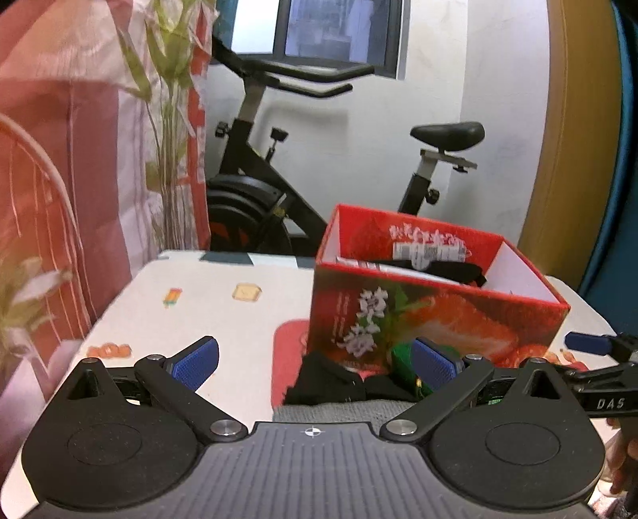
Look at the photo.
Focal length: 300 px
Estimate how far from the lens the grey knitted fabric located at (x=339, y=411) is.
24.6 cm
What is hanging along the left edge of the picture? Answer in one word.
Curtain
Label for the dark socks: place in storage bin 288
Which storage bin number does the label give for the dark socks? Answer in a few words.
Storage bin 288
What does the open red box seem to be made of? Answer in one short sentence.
It seems to be made of cardboard.
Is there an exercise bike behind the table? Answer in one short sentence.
Yes, there is an exercise bike behind the table.
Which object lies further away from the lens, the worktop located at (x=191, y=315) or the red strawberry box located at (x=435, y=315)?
the worktop
